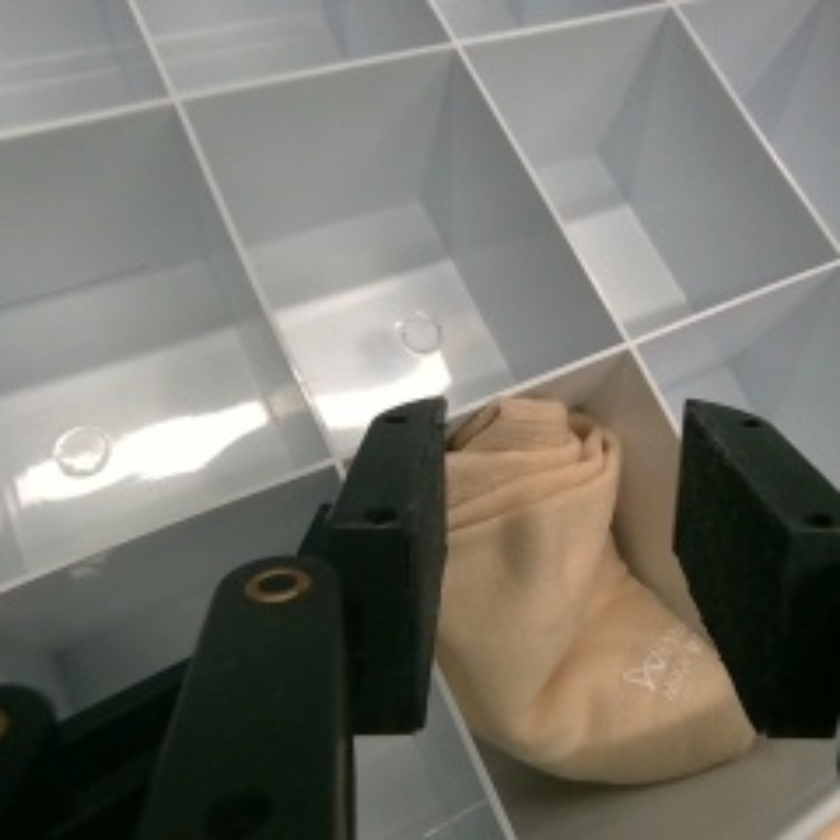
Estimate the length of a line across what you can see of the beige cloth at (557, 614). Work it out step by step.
Real size: about 7.2 cm
Edges: (469, 425), (637, 783)
Apparent size = sqrt((637 - 469)^2 + (783 - 425)^2) = 395 px
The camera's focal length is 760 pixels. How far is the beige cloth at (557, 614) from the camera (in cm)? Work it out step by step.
Distance from the camera = focal length * real size / apparent size = 760 * 7.2 / 395 = 13.9 cm
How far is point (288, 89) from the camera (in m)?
0.15
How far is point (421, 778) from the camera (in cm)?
16.1
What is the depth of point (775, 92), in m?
0.24
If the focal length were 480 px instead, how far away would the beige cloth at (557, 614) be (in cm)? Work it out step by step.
Distance from the camera = focal length * real size / apparent size = 480 * 7.2 / 395 = 8.7 cm
